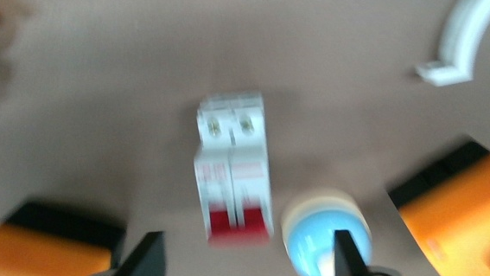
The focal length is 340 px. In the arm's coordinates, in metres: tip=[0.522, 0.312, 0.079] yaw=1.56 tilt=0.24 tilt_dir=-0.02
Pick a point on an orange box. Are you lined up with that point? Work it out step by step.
Orange box: at (477, 221)
Where the gripper would land: (249, 228)
Offset right in the image ≈ 0.126 m
Offset up in the image ≈ -0.005 m (measured in the arm's xy plane; from this camera angle, the point appears above the landing spot)
Image right, in the arm's axes = (cos(yaw), sin(yaw)) = (cos(1.56), sin(1.56)) = (0.011, 1.000)
Image up, in the arm's axes = (-sin(yaw), cos(yaw)) = (-1.000, 0.011)
Move = offset right × image right + offset up × image up = 0.126 × (0.011, 1.000) + (-0.005) × (-1.000, 0.011) = (0.006, 0.126) m
Goal = tip + move = (0.522, 0.312) + (0.006, 0.126) = (0.528, 0.438) m
Length of the move = √(0.006² + 0.126²) = 0.126 m
Lined up (within 0.02 m)? 0.126 ≥ 0.02, so no
